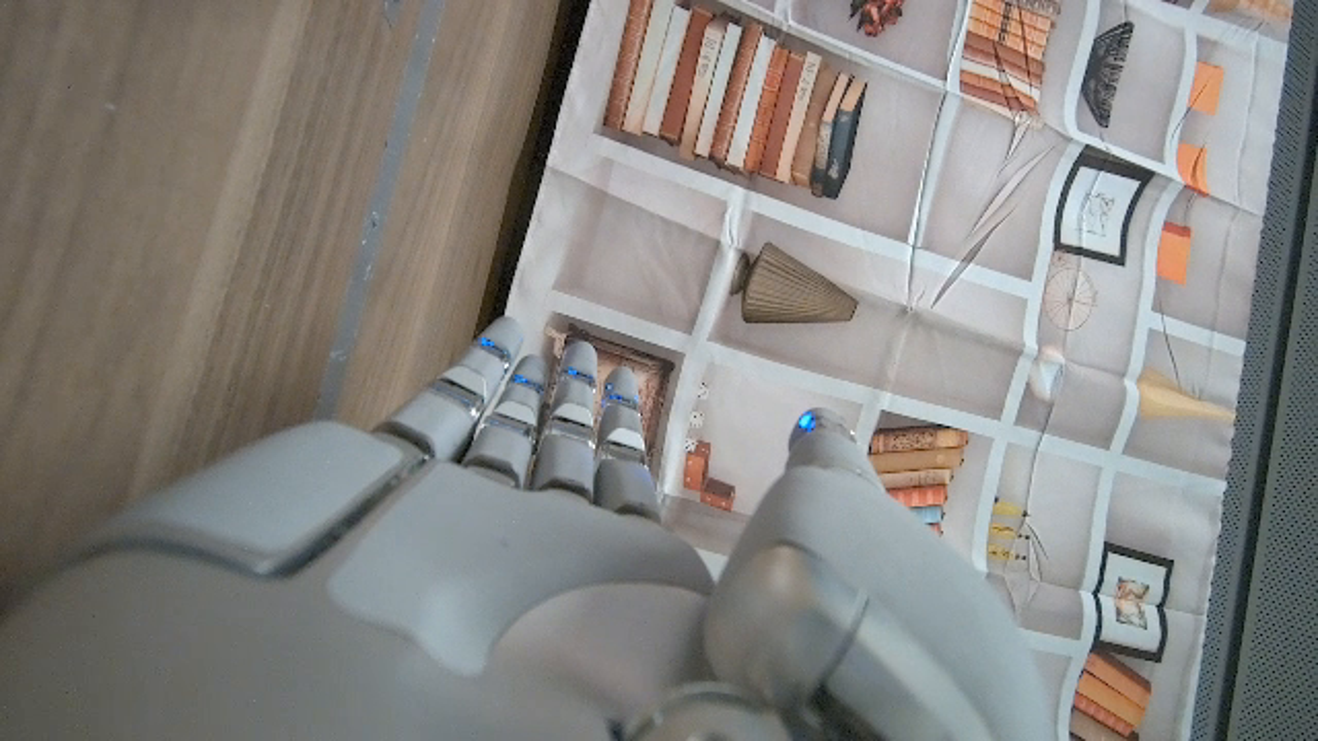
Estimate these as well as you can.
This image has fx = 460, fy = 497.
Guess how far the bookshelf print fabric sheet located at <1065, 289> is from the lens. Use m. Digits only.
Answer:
0.511
